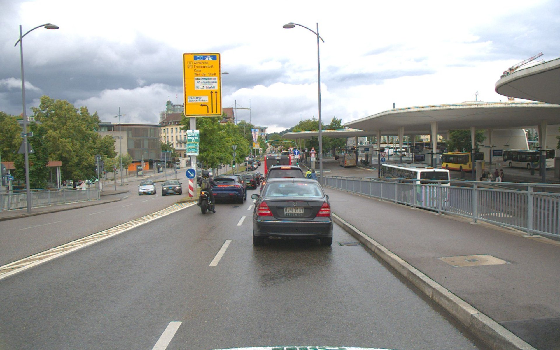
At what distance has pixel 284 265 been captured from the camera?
7904 millimetres

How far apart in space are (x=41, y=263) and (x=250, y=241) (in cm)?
426

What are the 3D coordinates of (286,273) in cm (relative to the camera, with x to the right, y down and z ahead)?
(4, 186, 907)

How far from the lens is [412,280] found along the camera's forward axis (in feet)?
22.4

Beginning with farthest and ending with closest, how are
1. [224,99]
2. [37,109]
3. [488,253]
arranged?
[37,109], [224,99], [488,253]

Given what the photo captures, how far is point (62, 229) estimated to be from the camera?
14.4 metres

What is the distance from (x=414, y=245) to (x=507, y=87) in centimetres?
1644

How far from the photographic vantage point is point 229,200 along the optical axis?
23.6 meters

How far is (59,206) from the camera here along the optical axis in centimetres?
2925

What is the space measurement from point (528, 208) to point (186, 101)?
2289 centimetres

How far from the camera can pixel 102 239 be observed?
1082 centimetres

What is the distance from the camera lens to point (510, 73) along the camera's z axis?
20087 mm

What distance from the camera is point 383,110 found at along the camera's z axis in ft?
145

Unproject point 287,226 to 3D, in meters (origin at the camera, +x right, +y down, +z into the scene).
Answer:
(0.05, 1.00, 9.20)

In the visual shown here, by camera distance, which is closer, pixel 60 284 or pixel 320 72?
pixel 60 284

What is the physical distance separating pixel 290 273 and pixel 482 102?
31787 millimetres

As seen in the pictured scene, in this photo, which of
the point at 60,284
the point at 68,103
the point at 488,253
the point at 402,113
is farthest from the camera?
the point at 68,103

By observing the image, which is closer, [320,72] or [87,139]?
[320,72]

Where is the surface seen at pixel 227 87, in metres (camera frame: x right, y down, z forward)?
(-3.60, -5.08, 29.56)

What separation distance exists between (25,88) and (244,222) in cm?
1470

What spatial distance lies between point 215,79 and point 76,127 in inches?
1389

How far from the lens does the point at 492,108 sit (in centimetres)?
3614

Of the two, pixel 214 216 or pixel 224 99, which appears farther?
pixel 224 99
